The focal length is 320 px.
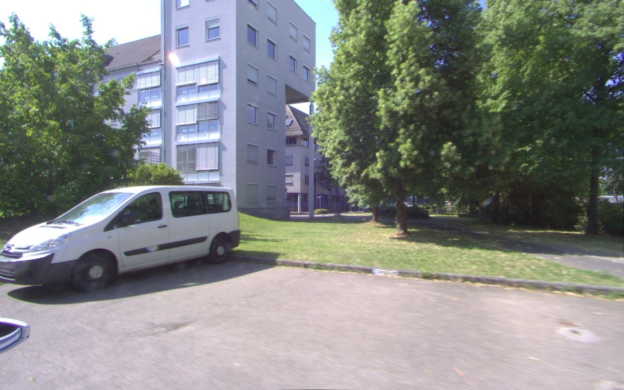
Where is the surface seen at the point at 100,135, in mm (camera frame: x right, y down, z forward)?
(-9727, -2890, 14636)

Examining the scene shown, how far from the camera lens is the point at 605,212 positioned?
14353 mm

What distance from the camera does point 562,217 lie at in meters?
16.8

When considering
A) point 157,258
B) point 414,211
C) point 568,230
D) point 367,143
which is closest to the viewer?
point 157,258

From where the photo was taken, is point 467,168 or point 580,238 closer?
point 467,168

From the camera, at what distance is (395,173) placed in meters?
10.7

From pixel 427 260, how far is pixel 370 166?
4.70 metres

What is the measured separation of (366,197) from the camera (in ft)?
40.9

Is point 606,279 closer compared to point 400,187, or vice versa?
point 606,279

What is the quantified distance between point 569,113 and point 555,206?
8.06 meters

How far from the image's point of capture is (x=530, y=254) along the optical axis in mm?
9486

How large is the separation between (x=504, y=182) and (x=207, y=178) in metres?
20.5

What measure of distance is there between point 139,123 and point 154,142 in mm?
15977

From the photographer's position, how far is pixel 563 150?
457 inches

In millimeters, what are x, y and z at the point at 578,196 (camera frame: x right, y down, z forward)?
(14476, -235, 17355)

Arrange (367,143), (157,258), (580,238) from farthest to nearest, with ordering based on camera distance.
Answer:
(580,238)
(367,143)
(157,258)

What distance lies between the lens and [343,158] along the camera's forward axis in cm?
1290

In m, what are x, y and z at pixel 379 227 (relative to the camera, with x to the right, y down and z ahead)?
(4.06, 1.51, 19.35)

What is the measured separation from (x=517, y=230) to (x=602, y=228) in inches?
130

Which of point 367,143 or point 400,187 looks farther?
point 400,187

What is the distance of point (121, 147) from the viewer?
43.4 ft

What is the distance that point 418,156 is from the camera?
1041 centimetres

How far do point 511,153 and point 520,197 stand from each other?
39.3ft
